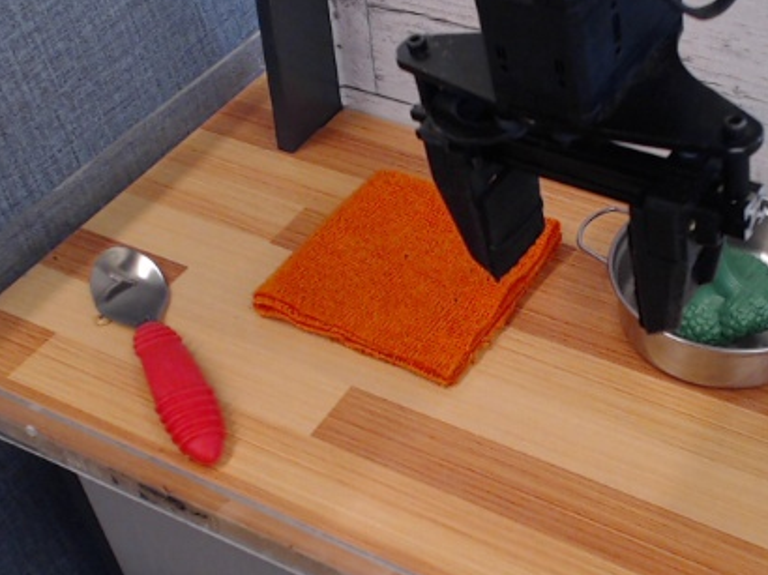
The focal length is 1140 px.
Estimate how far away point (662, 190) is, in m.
0.268
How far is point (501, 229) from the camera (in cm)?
32.4
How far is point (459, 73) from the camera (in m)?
0.289
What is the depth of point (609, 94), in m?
0.268
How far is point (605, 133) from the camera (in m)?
0.265
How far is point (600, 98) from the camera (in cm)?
26.5
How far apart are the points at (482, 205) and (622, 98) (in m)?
0.057
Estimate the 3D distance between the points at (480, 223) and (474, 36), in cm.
5.0
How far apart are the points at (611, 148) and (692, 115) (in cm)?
3.0
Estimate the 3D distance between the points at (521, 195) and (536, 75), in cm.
6.7
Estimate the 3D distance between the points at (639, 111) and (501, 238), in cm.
7.2
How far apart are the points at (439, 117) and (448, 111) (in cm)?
0.3
